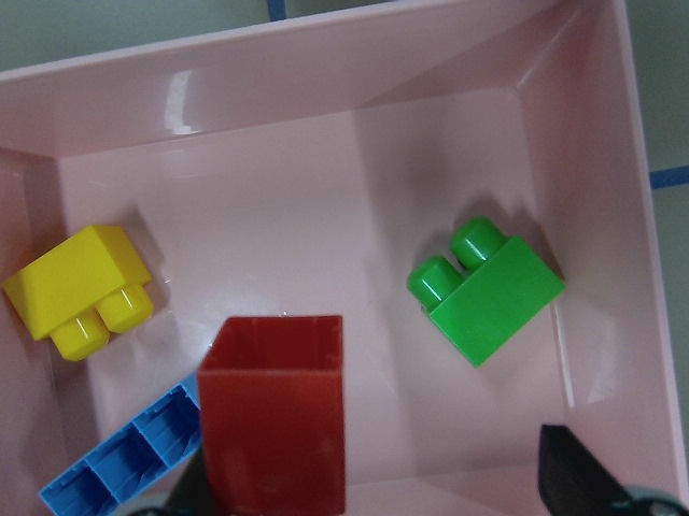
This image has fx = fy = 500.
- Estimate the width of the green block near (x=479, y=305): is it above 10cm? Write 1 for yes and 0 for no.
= 0
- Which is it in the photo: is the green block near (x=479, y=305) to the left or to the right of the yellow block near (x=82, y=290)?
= right
